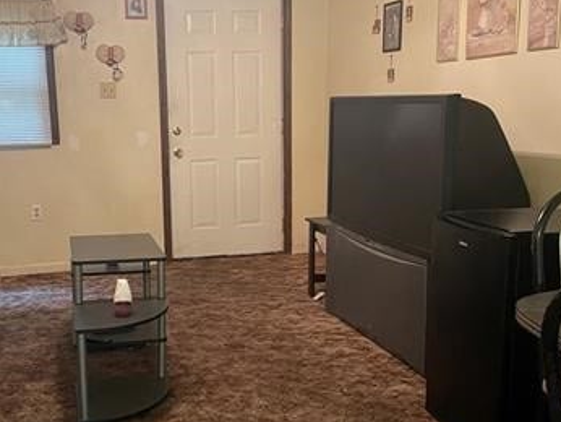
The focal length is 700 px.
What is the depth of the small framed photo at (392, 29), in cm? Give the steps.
Edge pixels: (392, 1), (392, 53)
True span ≈ 34.2 cm
Apparent span = 53 - 1 = 52 px
Distance from the camera = focal length · true span / apparent span = 700 · 34.2 / 52 = 460.4 cm
